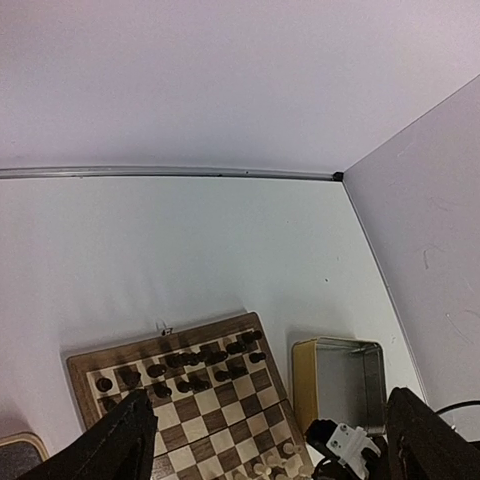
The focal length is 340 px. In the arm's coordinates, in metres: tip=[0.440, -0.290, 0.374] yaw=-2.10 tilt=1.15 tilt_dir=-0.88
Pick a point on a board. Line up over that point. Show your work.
Board: at (219, 430)
Where the gripper would land: (92, 410)
Offset right in the picture ≈ 0.167 m
Offset up in the picture ≈ -0.003 m
Picture right, in the arm's axes = (cos(yaw), sin(yaw)) = (cos(-2.10), sin(-2.10)) = (-0.505, -0.863)
Picture up, in the arm's axes = (-sin(yaw), cos(yaw)) = (0.863, -0.505)
Move = offset right * picture right + offset up * picture up = 0.167 * (-0.505, -0.863) + (-0.003) * (0.863, -0.505) = (-0.087, -0.143) m
Goal = tip + move = (0.440, -0.290) + (-0.087, -0.143) = (0.353, -0.433) m
Length of the move = sqrt((-0.087)^2 + (-0.143)^2) = 0.167 m
Already lined up (within 0.02 m)? 0.167 >= 0.02, so no
